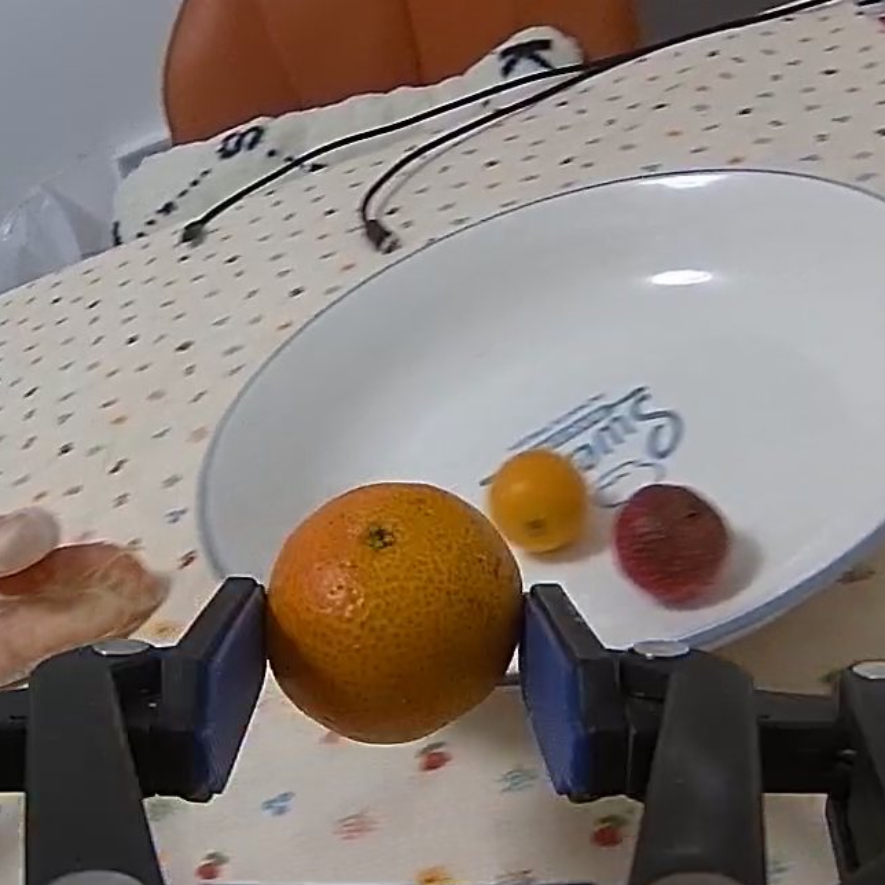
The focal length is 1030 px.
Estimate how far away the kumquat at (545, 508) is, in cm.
25.5
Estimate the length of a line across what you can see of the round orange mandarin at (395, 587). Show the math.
Actual span ≈ 3.7 cm
Endpoints: (395, 483), (395, 744)
Span in pixels = 744 - 483 = 261 px
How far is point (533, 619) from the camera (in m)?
0.13
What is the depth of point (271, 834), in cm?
21.3
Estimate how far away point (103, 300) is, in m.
0.56
